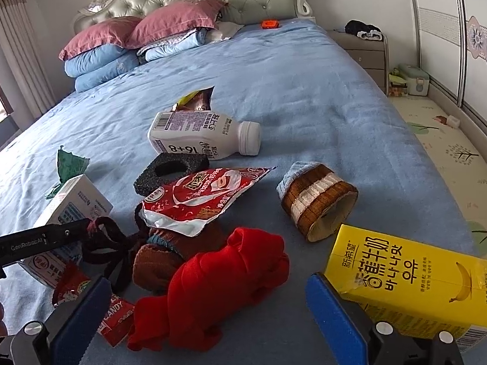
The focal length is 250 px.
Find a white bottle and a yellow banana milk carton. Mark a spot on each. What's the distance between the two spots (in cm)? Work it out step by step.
White bottle: at (200, 133), depth ≈ 27.5 cm
Yellow banana milk carton: at (417, 284), depth ≈ 9.3 cm
Difference across the image ≈ 16.9 cm
Depth difference = 27.5 - 9.3 = 18.2 cm
Distance = sqrt(difference across the image^2 + depth difference^2) = sqrt(16.9^2 + 18.2^2) = 24.8 cm
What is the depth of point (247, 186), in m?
0.200
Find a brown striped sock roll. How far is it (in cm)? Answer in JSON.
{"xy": [318, 201], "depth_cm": 16.4}
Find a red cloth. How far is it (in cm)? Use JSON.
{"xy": [221, 300], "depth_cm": 12.9}
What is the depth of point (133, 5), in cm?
148.7
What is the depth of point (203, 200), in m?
0.188
